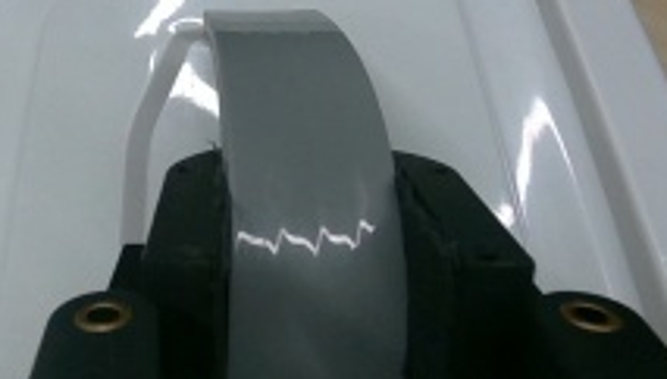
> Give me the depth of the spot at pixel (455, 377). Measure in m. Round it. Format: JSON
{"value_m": 0.08}
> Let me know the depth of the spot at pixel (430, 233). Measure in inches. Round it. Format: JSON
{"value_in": 3}
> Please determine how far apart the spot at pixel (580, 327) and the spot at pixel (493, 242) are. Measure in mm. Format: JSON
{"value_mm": 13}
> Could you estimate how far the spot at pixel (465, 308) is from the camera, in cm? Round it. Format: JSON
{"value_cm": 8}
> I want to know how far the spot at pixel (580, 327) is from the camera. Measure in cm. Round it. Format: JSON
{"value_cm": 7}
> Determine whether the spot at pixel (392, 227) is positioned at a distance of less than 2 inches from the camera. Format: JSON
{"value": false}
